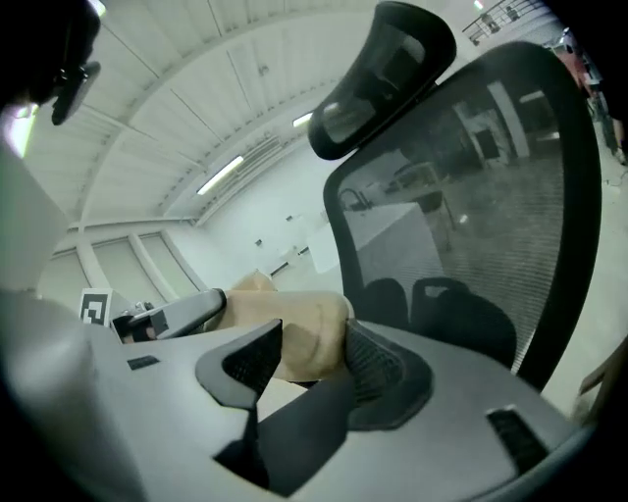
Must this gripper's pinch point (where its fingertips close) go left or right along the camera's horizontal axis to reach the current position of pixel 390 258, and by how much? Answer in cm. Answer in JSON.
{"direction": "right", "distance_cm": 15.2}

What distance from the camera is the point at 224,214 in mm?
3801

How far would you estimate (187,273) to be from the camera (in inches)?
101.18

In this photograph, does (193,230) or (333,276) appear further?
(193,230)

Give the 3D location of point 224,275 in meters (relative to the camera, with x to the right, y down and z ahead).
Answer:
(-2.356, 0.697, 3.437)

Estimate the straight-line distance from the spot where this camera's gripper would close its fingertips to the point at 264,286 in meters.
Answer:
2.216

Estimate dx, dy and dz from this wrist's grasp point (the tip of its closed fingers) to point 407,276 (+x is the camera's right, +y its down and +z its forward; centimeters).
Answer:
(17.0, -0.2, 12.8)

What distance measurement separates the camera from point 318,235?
1835 mm

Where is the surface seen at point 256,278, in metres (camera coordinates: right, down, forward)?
(-0.887, 0.467, 2.120)

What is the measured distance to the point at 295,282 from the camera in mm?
2693

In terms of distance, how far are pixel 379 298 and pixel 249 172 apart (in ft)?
13.463

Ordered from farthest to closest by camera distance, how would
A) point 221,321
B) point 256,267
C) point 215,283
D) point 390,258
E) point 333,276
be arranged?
point 256,267 → point 215,283 → point 333,276 → point 390,258 → point 221,321

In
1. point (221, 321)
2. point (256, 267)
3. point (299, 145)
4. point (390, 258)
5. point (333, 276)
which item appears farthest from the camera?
point (256, 267)

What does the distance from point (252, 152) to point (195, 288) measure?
325.8cm

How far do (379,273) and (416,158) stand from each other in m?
0.223

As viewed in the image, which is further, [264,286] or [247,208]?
[247,208]

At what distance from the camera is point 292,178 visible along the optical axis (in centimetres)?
389.6

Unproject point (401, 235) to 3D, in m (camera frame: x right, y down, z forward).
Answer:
(0.154, -0.022, 0.240)

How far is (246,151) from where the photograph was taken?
9.551ft

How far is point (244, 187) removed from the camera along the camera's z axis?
3747 millimetres

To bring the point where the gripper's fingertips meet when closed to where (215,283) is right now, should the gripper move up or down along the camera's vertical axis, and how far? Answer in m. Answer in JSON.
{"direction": "down", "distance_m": 0.768}

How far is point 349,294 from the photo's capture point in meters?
0.376

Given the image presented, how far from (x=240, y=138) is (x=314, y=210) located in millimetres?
2560

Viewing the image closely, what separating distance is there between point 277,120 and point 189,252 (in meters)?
3.400

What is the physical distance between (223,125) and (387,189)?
295.8 cm

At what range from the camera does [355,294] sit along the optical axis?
1.170 ft
